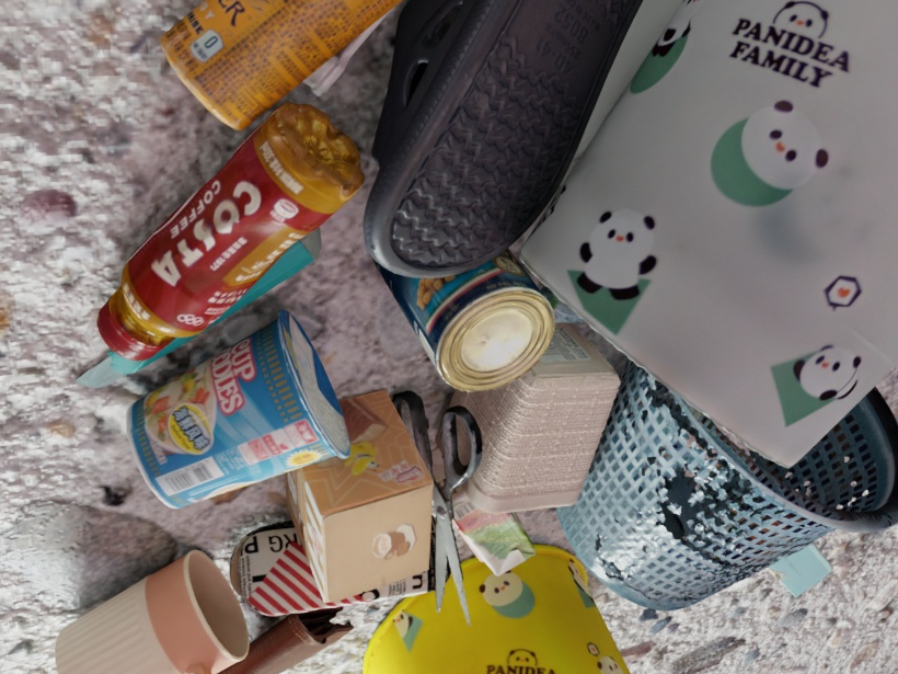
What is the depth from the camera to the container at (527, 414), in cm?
71.4
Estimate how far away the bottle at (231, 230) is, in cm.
53.0
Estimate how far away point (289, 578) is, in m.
0.720
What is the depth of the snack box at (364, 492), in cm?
68.5
